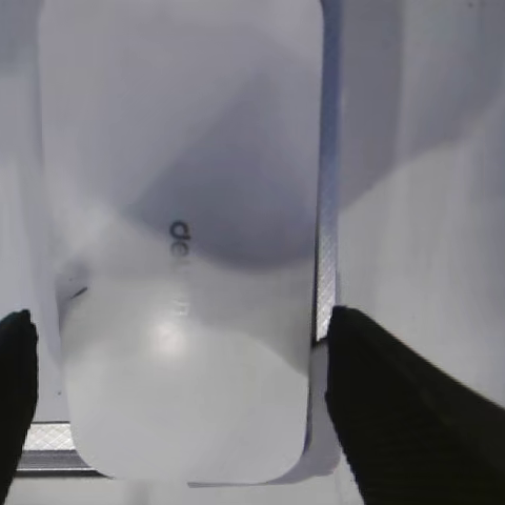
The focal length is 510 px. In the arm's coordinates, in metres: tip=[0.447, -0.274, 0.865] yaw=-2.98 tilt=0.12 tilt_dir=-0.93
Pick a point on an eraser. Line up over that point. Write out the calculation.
Eraser: at (182, 231)
Where the gripper would land: (179, 337)
Offset right in the image ≈ 0.001 m
Offset up in the image ≈ 0.027 m
Image right, in the arm's axes = (cos(yaw), sin(yaw)) = (cos(-2.98), sin(-2.98)) = (-0.987, -0.161)
Image up, in the arm's axes = (-sin(yaw), cos(yaw)) = (0.161, -0.987)
Move = offset right × image right + offset up × image up = 0.001 × (-0.987, -0.161) + 0.027 × (0.161, -0.987) = (0.003, -0.027) m
Target = tip + move = (0.447, -0.274) + (0.003, -0.027) = (0.450, -0.301) m
Distance to move = √(0.003² + (-0.027)²) = 0.027 m
Lined up before the move (within 0.02 m)? 0.027 ≥ 0.02, so no
